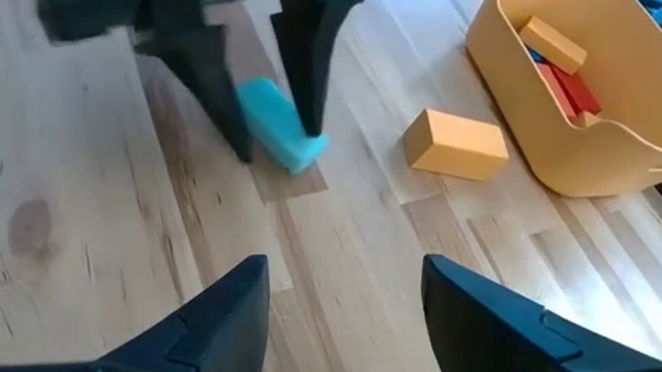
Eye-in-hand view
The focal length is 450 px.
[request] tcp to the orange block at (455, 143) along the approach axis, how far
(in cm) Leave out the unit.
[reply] 18.3
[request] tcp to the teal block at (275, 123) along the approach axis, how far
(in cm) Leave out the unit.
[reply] 15.7
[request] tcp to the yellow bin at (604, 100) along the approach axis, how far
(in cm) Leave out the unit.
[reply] 31.3
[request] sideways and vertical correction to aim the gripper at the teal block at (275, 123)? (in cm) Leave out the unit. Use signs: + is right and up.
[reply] (-2.9, 0.5)
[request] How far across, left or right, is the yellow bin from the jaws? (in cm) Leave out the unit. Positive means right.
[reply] 25.6
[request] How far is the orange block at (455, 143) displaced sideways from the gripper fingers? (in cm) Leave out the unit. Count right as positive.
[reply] 8.2
